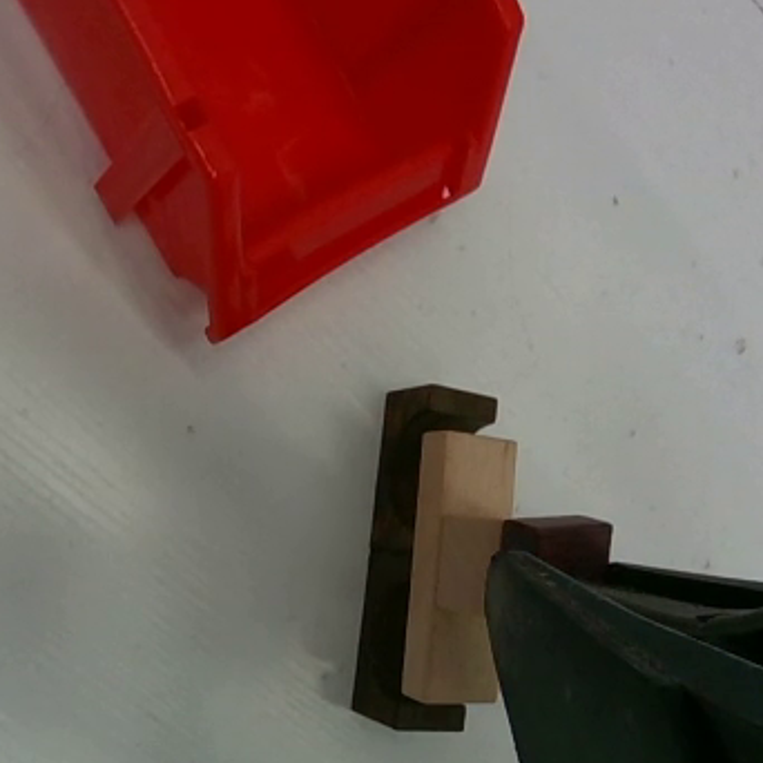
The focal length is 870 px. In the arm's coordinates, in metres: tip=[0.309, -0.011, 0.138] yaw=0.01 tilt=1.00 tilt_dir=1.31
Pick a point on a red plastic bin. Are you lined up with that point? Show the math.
Red plastic bin: pixel (291, 88)
Going straight down, the gripper lands at: (55, 587)
Offset right in the picture ≈ 0.078 m
Offset up in the picture ≈ 0.182 m
Picture right, in the arm's axes = (cos(yaw), sin(yaw)) = (cos(0.01), sin(0.01)) = (1.000, 0.010)
Picture up, in the arm's axes = (-sin(yaw), cos(yaw)) = (-0.010, 1.000)
Move = offset right × picture right + offset up × picture up = 0.078 × (1.000, 0.010) + 0.182 × (-0.010, 1.000) = (0.076, 0.183) m
Goal = tip + move = (0.309, -0.011) + (0.076, 0.183) = (0.385, 0.172) m
Distance to move = √(0.076² + 0.183²) = 0.198 m
Lined up (within 0.02 m)? 0.198 ≥ 0.02, so no
